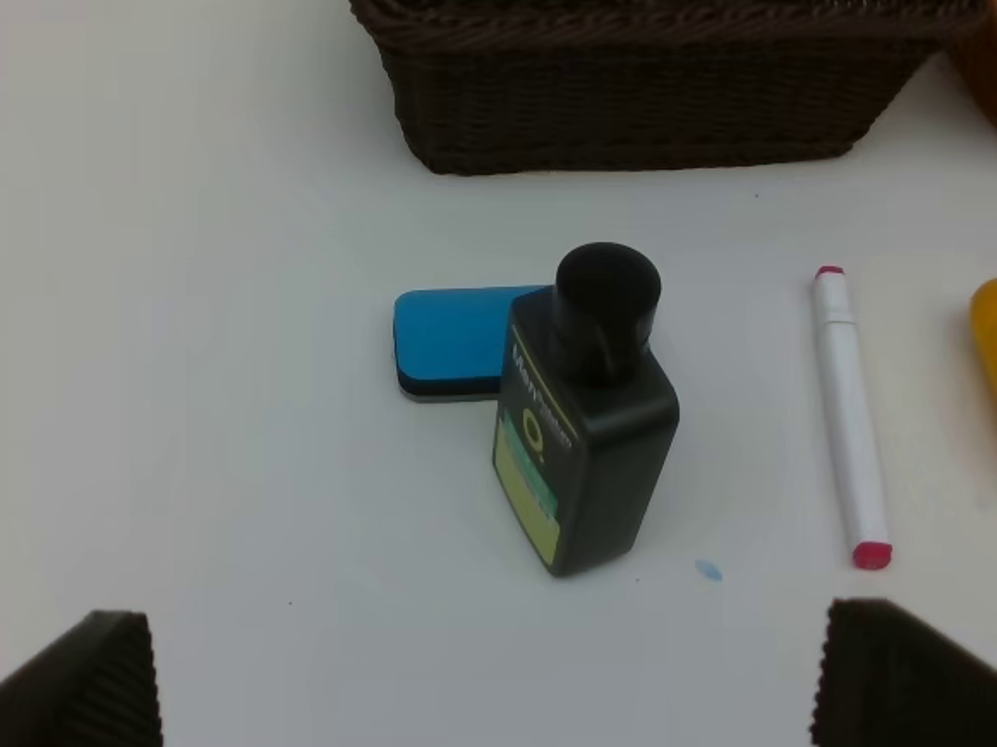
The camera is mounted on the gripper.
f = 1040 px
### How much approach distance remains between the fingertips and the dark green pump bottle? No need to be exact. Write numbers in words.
nineteen centimetres

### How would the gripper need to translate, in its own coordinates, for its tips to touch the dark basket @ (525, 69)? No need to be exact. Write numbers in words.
right three centimetres; up two centimetres; forward thirty-seven centimetres

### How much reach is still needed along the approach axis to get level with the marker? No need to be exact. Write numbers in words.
twenty-eight centimetres

